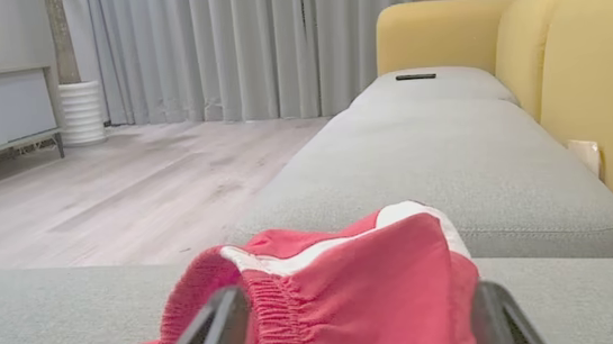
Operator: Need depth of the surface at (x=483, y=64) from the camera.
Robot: 2.87 m
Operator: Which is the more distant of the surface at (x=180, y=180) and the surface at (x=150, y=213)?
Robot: The surface at (x=180, y=180)
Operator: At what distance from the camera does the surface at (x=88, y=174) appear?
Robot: 2.79 m
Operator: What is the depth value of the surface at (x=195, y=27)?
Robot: 4.13 m
